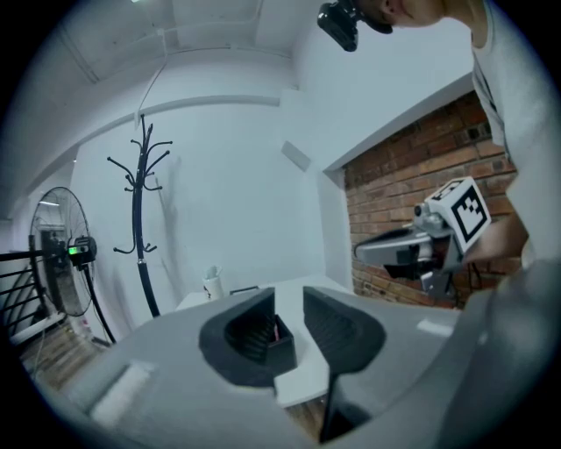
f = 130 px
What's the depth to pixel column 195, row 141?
Somewhere near 28.5 inches.
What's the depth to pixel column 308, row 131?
Somewhere near 30.9 inches.
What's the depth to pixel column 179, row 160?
Somewhere near 27.4 inches.
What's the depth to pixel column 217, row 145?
Somewhere near 30.1 inches.
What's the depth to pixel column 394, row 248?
Somewhere near 5.5 inches.
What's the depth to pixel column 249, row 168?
Somewhere near 32.1 inches.
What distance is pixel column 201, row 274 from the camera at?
It's about 28.2 inches away.
